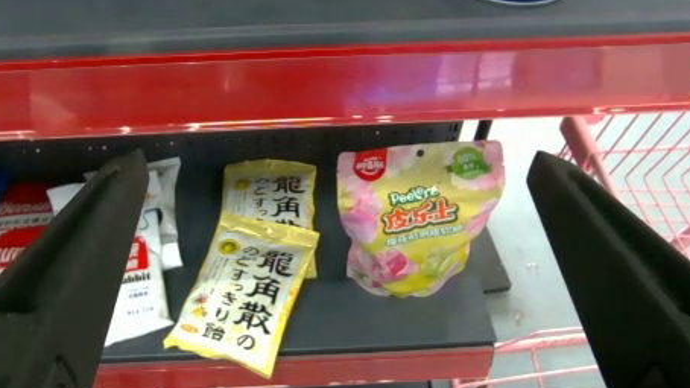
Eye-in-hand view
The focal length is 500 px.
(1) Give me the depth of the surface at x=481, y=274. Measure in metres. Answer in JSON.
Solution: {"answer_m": 1.222}
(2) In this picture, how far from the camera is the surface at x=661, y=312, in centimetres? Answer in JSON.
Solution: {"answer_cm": 8.6}
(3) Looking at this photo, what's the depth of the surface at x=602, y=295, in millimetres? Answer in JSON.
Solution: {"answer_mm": 103}
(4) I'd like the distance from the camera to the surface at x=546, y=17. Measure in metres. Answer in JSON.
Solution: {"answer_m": 0.255}
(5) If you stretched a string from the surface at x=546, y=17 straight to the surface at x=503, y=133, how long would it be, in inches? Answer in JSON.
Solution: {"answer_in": 51.6}
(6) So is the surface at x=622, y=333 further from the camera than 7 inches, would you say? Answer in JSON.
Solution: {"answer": false}
